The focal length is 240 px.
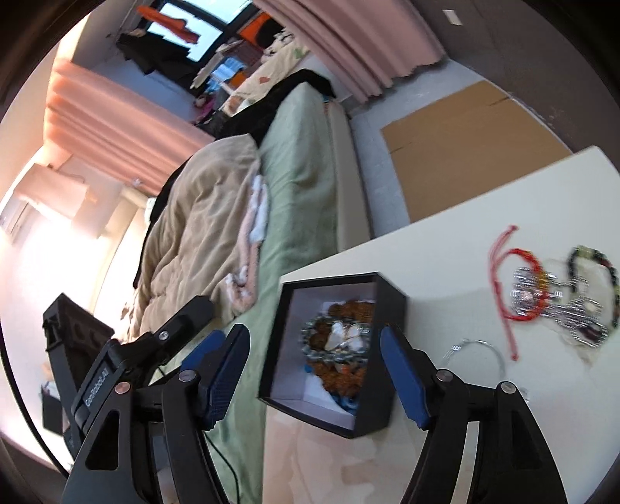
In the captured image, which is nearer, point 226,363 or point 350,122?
point 226,363

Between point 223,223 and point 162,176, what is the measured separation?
1.89 meters

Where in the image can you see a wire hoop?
[481,353]

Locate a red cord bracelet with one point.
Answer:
[504, 271]

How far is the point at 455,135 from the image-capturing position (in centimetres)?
71.1

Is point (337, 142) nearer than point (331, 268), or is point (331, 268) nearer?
point (331, 268)

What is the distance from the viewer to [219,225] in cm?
48.1

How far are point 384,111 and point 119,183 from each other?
241.9 cm

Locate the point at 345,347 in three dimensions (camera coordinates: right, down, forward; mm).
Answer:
(29, 72, 202)

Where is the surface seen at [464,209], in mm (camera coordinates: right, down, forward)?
(138, -52, 183)

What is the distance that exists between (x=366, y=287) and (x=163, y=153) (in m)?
2.11

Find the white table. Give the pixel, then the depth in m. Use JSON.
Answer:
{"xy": [446, 271], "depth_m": 0.178}

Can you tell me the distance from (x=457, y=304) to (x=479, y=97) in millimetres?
1129

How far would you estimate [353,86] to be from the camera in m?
1.10

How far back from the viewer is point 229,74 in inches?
64.26

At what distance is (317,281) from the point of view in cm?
20.3

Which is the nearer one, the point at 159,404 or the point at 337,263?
the point at 159,404

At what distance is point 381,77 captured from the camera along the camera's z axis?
1.04m

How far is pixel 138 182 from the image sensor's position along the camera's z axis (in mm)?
1746

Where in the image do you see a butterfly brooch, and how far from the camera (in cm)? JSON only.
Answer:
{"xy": [347, 335], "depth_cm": 20.6}

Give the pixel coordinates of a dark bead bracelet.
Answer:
(597, 264)

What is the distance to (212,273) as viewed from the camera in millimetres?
417

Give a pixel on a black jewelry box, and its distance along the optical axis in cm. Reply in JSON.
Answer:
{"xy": [388, 310], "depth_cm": 16.1}
